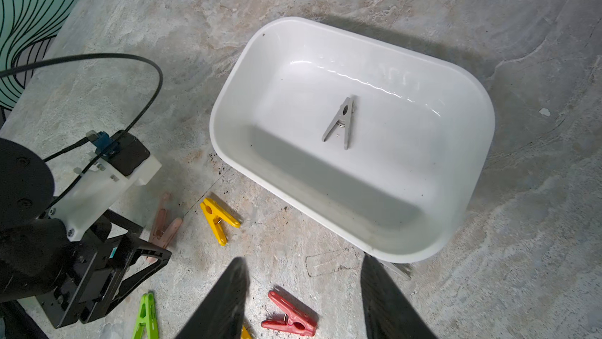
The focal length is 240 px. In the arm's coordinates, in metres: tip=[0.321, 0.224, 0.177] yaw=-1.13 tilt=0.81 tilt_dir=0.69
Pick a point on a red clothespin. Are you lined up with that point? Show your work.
Red clothespin: pixel (298, 323)
Where the gripper would land if it went straight down: (339, 239)
Error right in the image ~ -0.043 m
Error up in the image ~ -0.073 m
Image right, in the arm's axes = (cos(yaw), sin(yaw)) = (cos(-1.13), sin(-1.13)) = (0.427, -0.904)
Image up, in the arm's axes = (-sin(yaw), cos(yaw)) = (0.904, 0.427)
Move = error right * image right + error up * image up = -0.043 * (0.427, -0.904) + (-0.073) * (0.904, 0.427) = (-0.084, 0.008) m
Goal = tip + move = (0.321, 0.224) + (-0.084, 0.008) = (0.237, 0.232) m
Distance to move = sqrt((-0.084)**2 + 0.008**2) = 0.084 m
Lined up (within 0.02 m)? 0.084 >= 0.02, so no
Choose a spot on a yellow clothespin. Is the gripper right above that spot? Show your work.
Yellow clothespin: pixel (215, 213)
Where the gripper would land if it went straight down: (339, 239)
Error right in the image ~ -0.141 m
Error up in the image ~ 0.024 m
Image right, in the arm's axes = (cos(yaw), sin(yaw)) = (cos(-1.13), sin(-1.13)) = (0.427, -0.904)
Image up, in the arm's axes = (-sin(yaw), cos(yaw)) = (0.904, 0.427)
Move = error right * image right + error up * image up = -0.141 * (0.427, -0.904) + 0.024 * (0.904, 0.427) = (-0.039, 0.138) m
Goal = tip + move = (0.321, 0.224) + (-0.039, 0.138) = (0.282, 0.362) m
Distance to move = sqrt((-0.039)**2 + 0.138**2) = 0.143 m
Lined up (within 0.02 m)? 0.143 >= 0.02, so no
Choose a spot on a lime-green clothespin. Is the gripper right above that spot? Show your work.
Lime-green clothespin: pixel (146, 321)
Where the gripper would land if it went straight down: (339, 239)
Error right in the image ~ -0.219 m
Error up in the image ~ -0.086 m
Image right, in the arm's axes = (cos(yaw), sin(yaw)) = (cos(-1.13), sin(-1.13)) = (0.427, -0.904)
Image up, in the arm's axes = (-sin(yaw), cos(yaw)) = (0.904, 0.427)
Move = error right * image right + error up * image up = -0.219 * (0.427, -0.904) + (-0.086) * (0.904, 0.427) = (-0.171, 0.161) m
Goal = tip + move = (0.321, 0.224) + (-0.171, 0.161) = (0.150, 0.385) m
Distance to move = sqrt((-0.171)**2 + 0.161**2) = 0.235 m
Lined up (within 0.02 m)? 0.235 >= 0.02, so no
